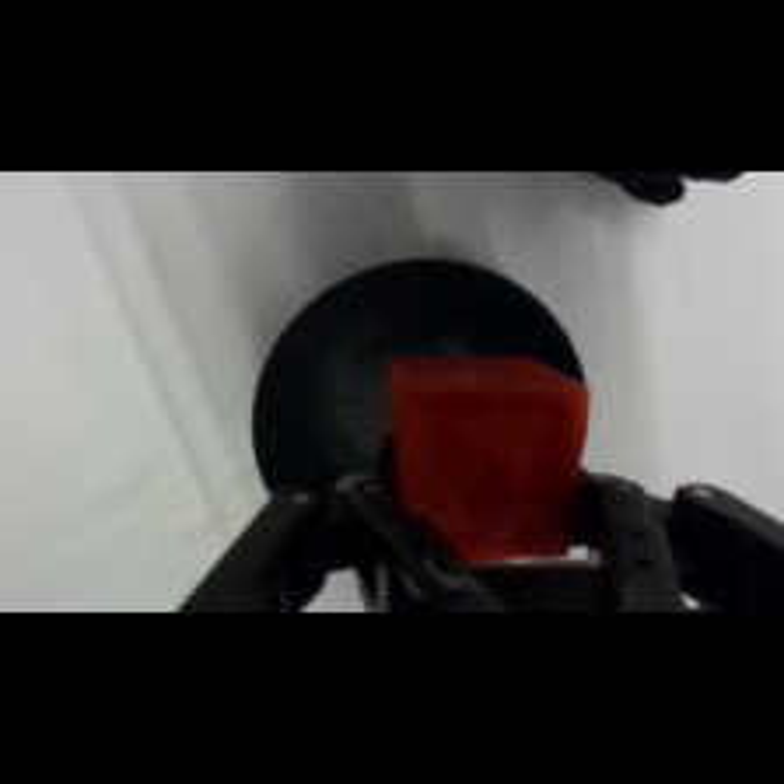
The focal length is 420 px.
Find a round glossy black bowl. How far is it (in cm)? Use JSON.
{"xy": [320, 418], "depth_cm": 26.1}
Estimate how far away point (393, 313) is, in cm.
24.7
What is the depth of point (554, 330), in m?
0.204
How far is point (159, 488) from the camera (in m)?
0.279
